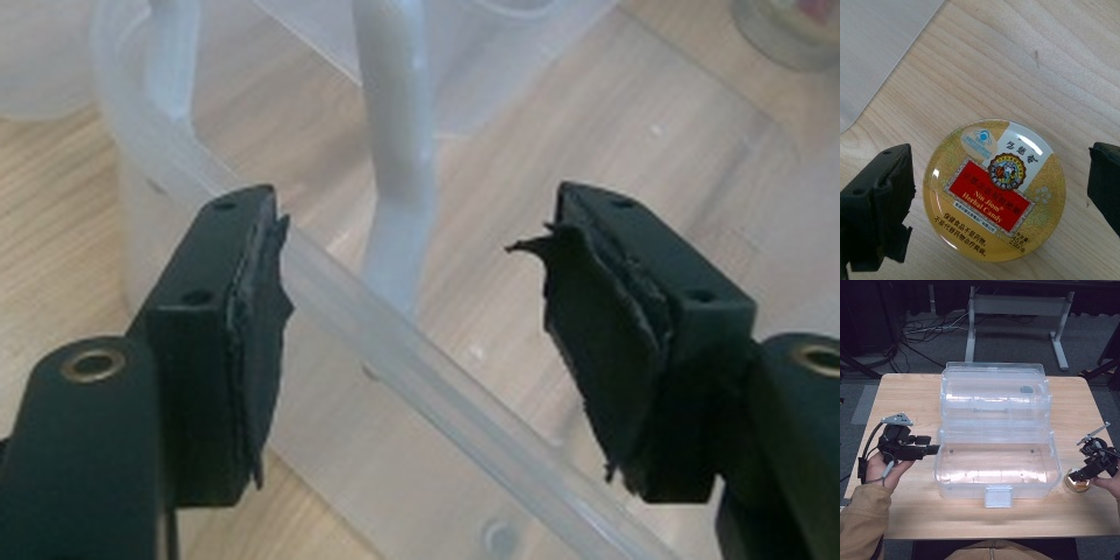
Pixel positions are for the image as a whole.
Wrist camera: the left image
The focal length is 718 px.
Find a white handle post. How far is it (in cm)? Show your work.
Position in the image: (394, 106)
Edges: (371, 142), (437, 139)
Apparent size = sqrt((437 - 371)**2 + (142 - 139)**2) = 66 px
Physical size ~ 1.1 cm
Distance from the camera = focal length * physical size / apparent size = 718 * 1.1 / 66 = 12.0 cm
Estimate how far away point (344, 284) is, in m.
0.126
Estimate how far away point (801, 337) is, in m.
0.075
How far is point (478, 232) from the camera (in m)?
0.277
